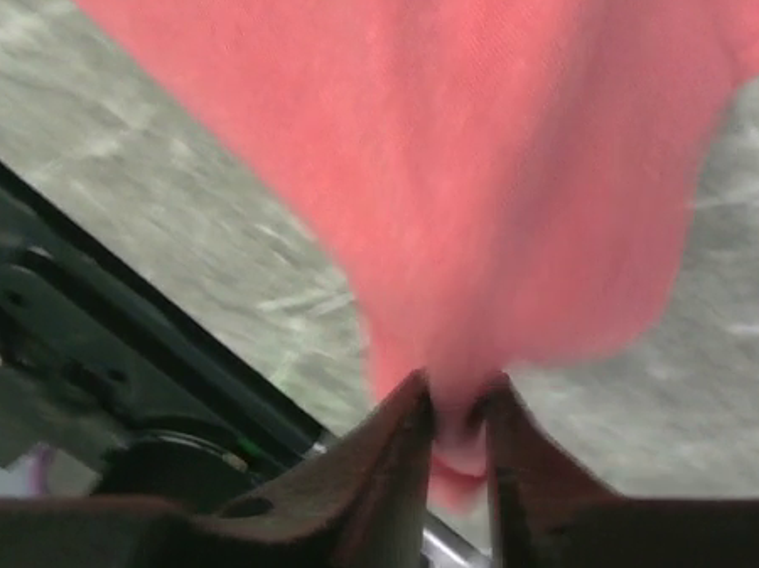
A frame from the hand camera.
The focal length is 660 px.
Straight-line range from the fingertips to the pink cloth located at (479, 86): 7.0 cm.
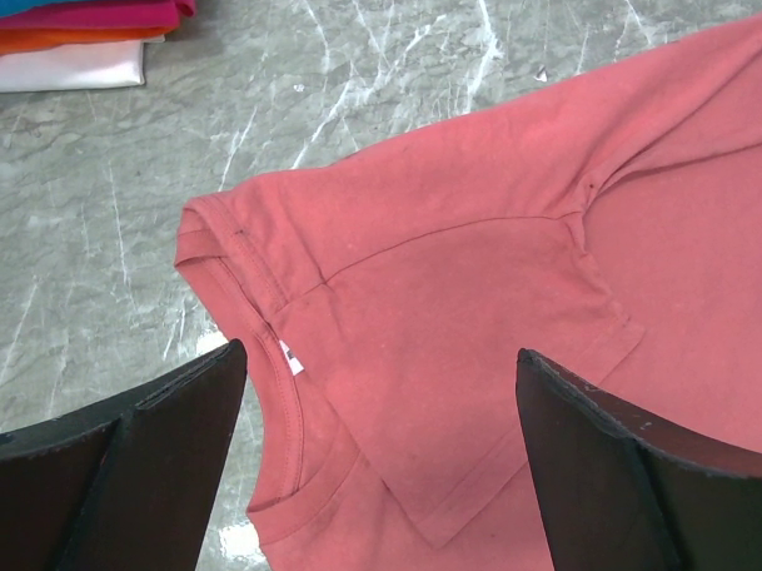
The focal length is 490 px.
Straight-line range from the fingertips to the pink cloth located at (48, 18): 32.4 cm.
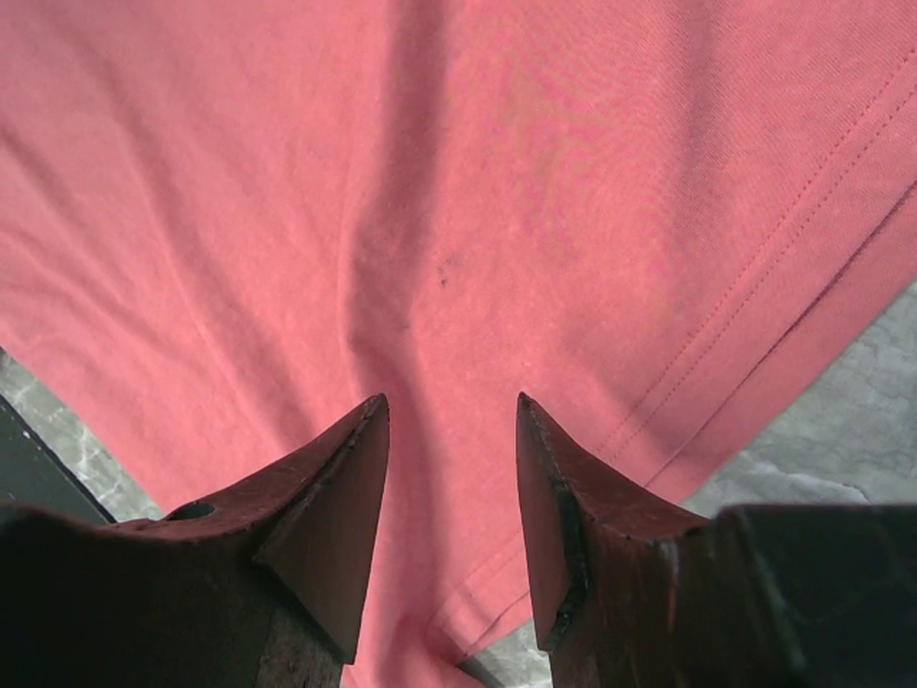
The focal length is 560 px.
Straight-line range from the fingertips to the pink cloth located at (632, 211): 8.6 cm.
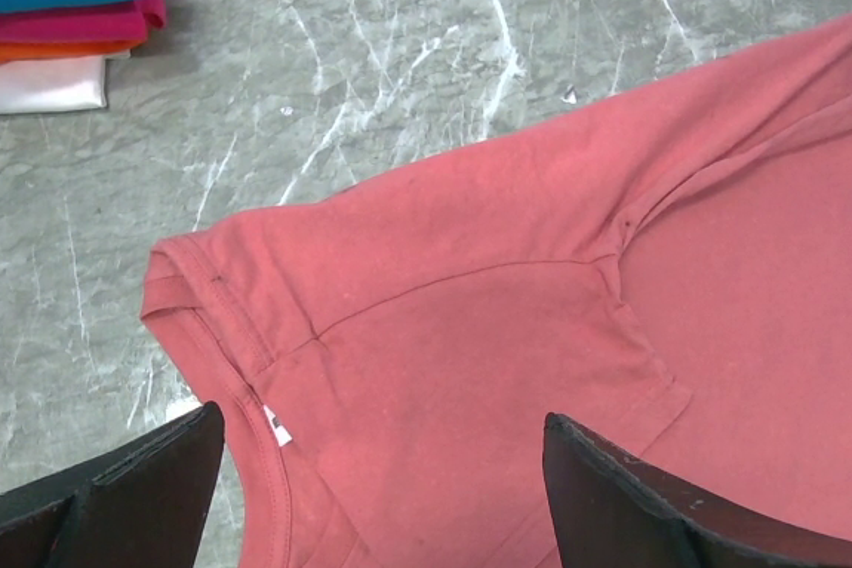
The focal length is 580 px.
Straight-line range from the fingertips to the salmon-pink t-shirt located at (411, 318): 18.7 cm.
